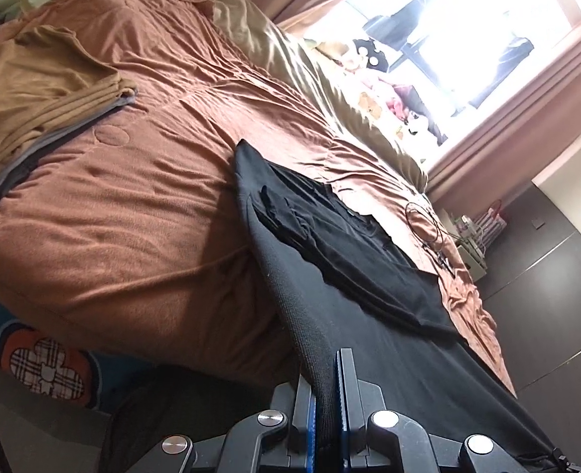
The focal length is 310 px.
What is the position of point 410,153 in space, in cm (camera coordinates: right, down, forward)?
(61.9, -45.3, 150.9)

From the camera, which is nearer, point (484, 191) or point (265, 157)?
point (265, 157)

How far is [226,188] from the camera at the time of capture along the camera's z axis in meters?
0.460

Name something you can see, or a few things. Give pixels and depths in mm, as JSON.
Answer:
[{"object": "brown bedspread", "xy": [122, 209], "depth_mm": 308}]

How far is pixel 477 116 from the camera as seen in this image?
1.735m

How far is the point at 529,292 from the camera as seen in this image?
5.118 feet

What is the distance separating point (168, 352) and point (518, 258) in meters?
2.283

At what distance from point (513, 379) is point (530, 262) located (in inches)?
32.48

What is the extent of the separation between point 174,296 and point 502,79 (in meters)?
2.725

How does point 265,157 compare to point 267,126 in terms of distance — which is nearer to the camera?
point 265,157

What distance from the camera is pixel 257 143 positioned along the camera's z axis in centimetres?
68.9

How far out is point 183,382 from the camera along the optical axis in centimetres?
27.8

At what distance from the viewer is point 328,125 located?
3.686 ft

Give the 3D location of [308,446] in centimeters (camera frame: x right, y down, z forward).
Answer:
(0.3, 5.3, 6.5)

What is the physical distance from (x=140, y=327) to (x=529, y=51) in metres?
2.998

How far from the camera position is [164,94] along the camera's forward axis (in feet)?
1.858

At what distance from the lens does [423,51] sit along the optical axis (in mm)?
1899

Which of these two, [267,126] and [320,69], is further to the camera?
[320,69]
